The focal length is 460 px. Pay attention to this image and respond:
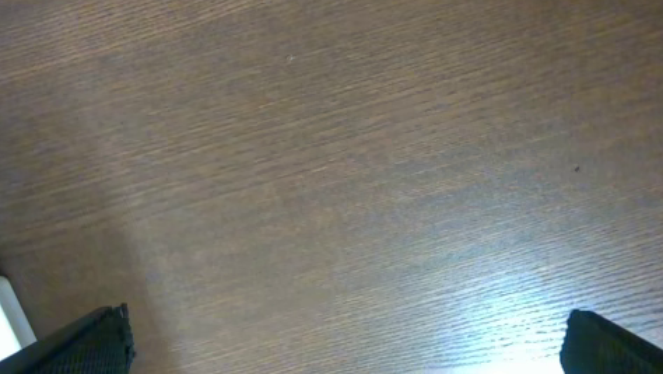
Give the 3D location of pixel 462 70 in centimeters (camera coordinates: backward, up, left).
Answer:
(-27.5, 7.2, -8.1)

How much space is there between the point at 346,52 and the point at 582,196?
17.5 centimetres

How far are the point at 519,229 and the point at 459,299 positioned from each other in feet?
0.195

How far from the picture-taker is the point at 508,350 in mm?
300

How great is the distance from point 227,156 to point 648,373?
0.821ft

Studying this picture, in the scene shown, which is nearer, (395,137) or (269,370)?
(395,137)

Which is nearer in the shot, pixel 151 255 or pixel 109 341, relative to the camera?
pixel 109 341

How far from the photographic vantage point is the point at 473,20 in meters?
0.270

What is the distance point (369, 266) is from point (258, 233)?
0.075m

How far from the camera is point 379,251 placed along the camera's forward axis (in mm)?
293

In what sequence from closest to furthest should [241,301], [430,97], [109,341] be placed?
[109,341]
[430,97]
[241,301]

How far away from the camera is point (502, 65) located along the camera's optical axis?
273 mm

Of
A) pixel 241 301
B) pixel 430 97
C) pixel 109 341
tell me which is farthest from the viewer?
pixel 241 301

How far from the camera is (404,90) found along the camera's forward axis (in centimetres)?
27.8

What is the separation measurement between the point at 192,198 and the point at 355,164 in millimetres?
106

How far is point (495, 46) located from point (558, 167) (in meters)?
0.085

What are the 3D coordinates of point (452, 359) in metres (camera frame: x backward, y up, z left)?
(-0.302, -0.113, -0.080)

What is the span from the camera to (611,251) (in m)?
0.288

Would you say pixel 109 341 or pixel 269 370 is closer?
pixel 109 341

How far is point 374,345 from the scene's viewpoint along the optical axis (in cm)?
30.2

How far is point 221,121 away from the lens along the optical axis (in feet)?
0.931

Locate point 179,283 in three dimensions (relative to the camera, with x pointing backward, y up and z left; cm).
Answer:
(-30.0, -6.2, 9.8)

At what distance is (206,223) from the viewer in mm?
293
